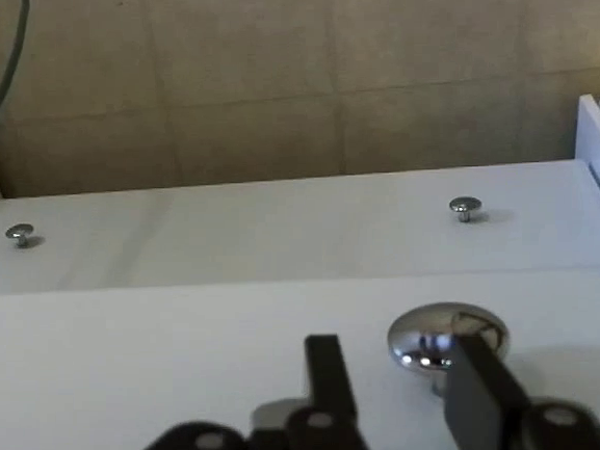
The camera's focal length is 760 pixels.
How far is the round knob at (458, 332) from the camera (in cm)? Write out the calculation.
Real size: about 2.8 cm
Edges: (403, 366), (491, 313)
Size in the image = sqrt((491 - 403)^2 + (366 - 313)^2) = 103 px
Distance = focal length * real size / size in the image = 760 * 2.8 / 103 = 20.7 cm
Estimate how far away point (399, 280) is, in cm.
25.3
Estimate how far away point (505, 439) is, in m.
0.135
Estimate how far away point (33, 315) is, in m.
0.270
